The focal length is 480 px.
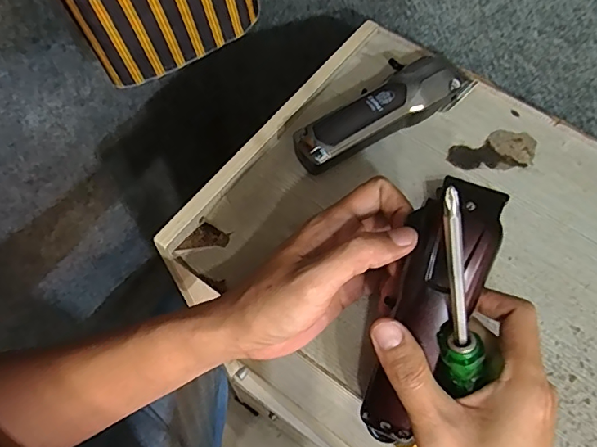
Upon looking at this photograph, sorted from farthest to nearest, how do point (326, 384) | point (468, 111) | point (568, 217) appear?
point (326, 384), point (468, 111), point (568, 217)

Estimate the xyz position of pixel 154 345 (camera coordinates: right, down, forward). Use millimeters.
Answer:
(-94, 79, 313)

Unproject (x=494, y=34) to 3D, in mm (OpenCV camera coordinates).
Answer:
(183, -176, 451)

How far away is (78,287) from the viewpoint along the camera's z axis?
0.75 metres

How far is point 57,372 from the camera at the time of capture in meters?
0.33

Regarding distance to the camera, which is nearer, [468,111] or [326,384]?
[468,111]

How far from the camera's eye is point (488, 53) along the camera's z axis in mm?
468

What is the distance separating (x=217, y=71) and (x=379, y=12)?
305 mm

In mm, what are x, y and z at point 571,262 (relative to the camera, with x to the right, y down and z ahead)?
(211, 30, 373)

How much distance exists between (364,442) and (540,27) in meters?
0.47

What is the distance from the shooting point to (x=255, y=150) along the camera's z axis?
0.40 meters

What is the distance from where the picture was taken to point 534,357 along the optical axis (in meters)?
0.26

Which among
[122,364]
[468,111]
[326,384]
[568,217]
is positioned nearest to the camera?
[122,364]

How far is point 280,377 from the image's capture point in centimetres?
59.5

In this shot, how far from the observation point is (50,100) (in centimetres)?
51.6

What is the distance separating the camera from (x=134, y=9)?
0.34 metres

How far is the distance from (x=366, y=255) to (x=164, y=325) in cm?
14.1

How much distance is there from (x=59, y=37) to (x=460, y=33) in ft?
1.30

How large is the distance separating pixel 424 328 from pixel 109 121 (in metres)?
0.50

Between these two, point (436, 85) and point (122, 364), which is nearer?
point (122, 364)

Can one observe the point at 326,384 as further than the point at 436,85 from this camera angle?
Yes

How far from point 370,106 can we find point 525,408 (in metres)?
0.24

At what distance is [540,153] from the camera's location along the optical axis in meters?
0.42
